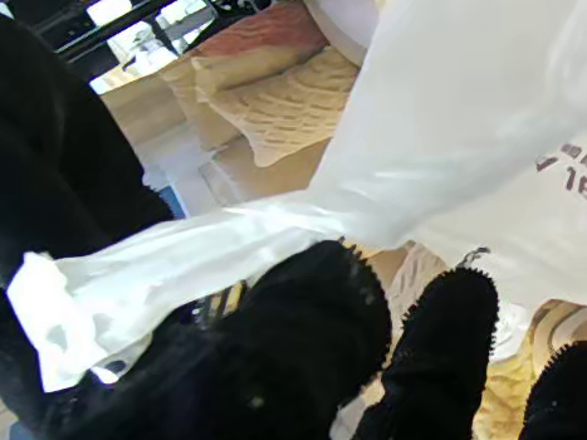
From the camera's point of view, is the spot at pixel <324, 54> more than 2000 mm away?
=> no
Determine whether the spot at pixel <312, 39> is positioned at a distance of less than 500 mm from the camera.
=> no
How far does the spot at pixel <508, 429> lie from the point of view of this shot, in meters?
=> 0.475 m
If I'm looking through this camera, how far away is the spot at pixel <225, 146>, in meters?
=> 0.971 m
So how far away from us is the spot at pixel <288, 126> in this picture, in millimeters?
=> 948 mm
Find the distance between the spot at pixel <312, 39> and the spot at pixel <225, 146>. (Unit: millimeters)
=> 252 mm
